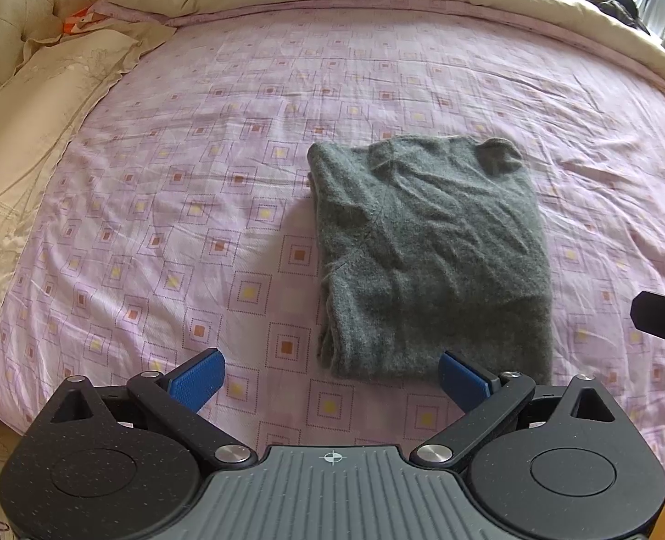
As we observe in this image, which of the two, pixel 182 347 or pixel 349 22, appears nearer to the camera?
pixel 182 347

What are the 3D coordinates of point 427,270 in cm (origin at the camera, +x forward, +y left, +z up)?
(26.1, -7.4, 0.0)

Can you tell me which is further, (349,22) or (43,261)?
(349,22)

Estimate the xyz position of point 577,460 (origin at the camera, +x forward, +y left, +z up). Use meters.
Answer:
(0.048, -0.050, -0.039)

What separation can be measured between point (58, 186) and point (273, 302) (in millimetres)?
436

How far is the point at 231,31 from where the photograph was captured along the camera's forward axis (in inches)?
22.66

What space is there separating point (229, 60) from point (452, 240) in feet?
1.654

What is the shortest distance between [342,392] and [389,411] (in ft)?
0.137

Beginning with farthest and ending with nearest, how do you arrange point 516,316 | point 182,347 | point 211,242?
point 211,242
point 182,347
point 516,316

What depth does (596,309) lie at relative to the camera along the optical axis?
10.89 inches

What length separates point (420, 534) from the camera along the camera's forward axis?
0.041m

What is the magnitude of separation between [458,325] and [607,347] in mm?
188

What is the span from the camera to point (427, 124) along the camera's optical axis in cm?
39.3

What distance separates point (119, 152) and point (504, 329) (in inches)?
21.07

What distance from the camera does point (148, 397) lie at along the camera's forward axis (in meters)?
0.078

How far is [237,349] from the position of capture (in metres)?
0.285

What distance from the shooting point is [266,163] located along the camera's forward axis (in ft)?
1.237

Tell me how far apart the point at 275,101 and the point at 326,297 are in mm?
313

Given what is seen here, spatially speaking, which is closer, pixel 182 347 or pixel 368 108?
pixel 182 347

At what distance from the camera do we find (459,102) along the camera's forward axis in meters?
0.416

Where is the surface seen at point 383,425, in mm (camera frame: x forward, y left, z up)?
(251, -41, -124)

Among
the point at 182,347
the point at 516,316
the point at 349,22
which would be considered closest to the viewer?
the point at 516,316

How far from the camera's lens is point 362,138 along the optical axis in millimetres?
387
